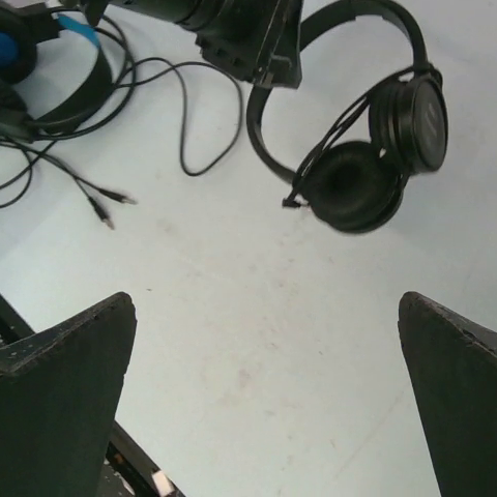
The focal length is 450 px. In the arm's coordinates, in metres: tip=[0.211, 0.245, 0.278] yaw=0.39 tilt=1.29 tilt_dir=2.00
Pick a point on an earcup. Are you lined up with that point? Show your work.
Earcup: pixel (349, 191)
Where the gripper would land if lowered straight down: (311, 387)
Offset right in the image ≈ 0.039 m
Offset up in the image ≈ 0.119 m
Image right, in the arm's axes = (cos(yaw), sin(yaw)) = (cos(0.39), sin(0.39)) = (0.925, 0.380)
Image up, in the arm's axes = (-sin(yaw), cos(yaw)) = (-0.380, 0.925)
Move = offset right * image right + offset up * image up = 0.039 * (0.925, 0.380) + 0.119 * (-0.380, 0.925) = (-0.009, 0.125) m
New position = tip + move = (0.211, 0.245) + (-0.009, 0.125) = (0.202, 0.370) m
Distance to move = sqrt((-0.009)^2 + 0.125^2) = 0.125 m
Lined up (within 0.02 m)? 0.125 >= 0.02, so no
